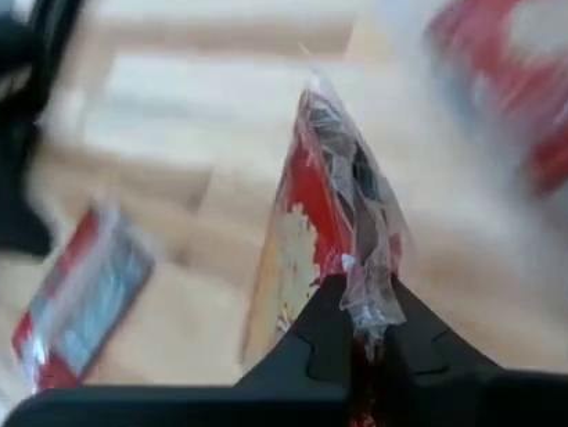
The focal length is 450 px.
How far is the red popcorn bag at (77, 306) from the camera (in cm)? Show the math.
Real span ≈ 19.3 cm
Edges: (31, 383), (128, 224)
Apparent span = sqrt((128 - 31)^2 + (383 - 224)^2) = 186 px
Depth = focal length * real span / apparent span = 450 * 19.3 / 186 = 46.7 cm
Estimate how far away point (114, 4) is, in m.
0.554
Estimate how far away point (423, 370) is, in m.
0.062
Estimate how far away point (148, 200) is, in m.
0.427
